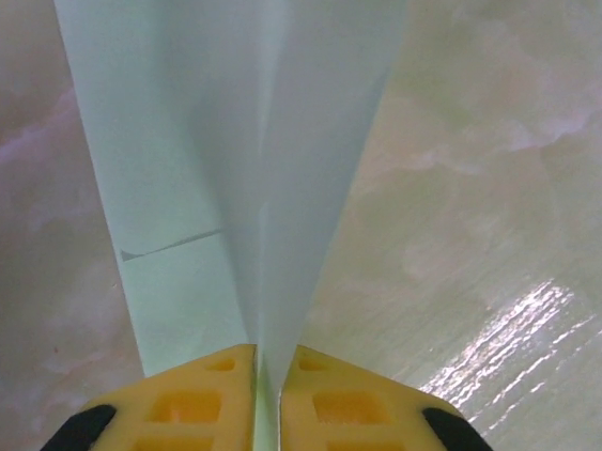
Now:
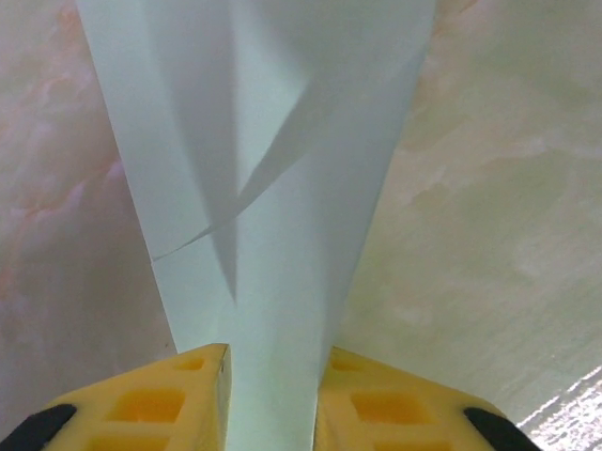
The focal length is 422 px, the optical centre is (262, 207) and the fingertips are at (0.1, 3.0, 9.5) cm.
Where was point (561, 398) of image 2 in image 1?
[436, 387]
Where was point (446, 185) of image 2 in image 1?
[351, 192]
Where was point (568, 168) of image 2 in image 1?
[451, 182]
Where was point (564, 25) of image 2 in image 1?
[453, 53]
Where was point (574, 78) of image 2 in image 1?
[460, 102]
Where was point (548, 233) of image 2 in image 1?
[432, 240]
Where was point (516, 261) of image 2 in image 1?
[405, 264]
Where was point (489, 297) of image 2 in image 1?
[381, 297]
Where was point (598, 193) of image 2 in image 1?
[473, 206]
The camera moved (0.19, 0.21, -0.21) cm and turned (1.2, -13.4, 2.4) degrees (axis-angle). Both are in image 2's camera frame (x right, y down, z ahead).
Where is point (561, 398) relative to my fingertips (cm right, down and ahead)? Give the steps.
Same point in image 1: (436, 387)
Lens distortion: small
With the camera's turn undone = (436, 387) rotated by (-1.2, 13.4, -2.4) degrees = (578, 413)
Disparity in x = 578 − 561 = 17 px
Pixels from centre = 578 − 262 = 316 px
Depth = (focal length × move right − pixels from centre × move ahead) / disparity = (422 × 0.19 − 316 × (-0.21)) / 17 = (80.18 − (-66.36)) / 17 = 146.54 / 17 = 8.6 cm
Right of the camera = (x − centre x) × depth / focal length = (561 − 262) × 8.6 / 422 = 6.1 cm
Down from the camera = (y − centre y) × depth / focal length = (398 − 207) × 8.6 / 422 = 3.9 cm
From the fingertips = (right, down, depth) − fingertips = (6.1, 3.9, 8.6) − (0.1, 3.0, 9.5) = (6.0, 0.9, -0.9) cm
Between the fingers? no
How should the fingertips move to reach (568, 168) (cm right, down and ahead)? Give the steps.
Same point in image 1: (451, 182)
Lens distortion: small
With the camera's turn undone = (451, 182) rotated by (-1.2, 13.4, -2.4) degrees = (584, 176)
Disparity in x = 584 − 568 = 16 px
Pixels from centre = 584 − 262 = 322 px
Depth = (focal length × move right − pixels from centre × move ahead) / disparity = (422 × 0.19 − 322 × (-0.21)) / 16 = (80.18 − (-67.62)) / 16 = 147.8 / 16 = 9.2 cm
Right of the camera = (x − centre x) × depth / focal length = (568 − 262) × 9.2 / 422 = 6.7 cm
Down from the camera = (y − centre y) × depth / focal length = (168 − 207) × 9.2 / 422 = -0.9 cm
From the fingertips = (right, down, depth) − fingertips = (6.7, -0.9, 9.2) − (0.1, 3.0, 9.5) = (6.6, -3.9, -0.3) cm
Between the fingers? no
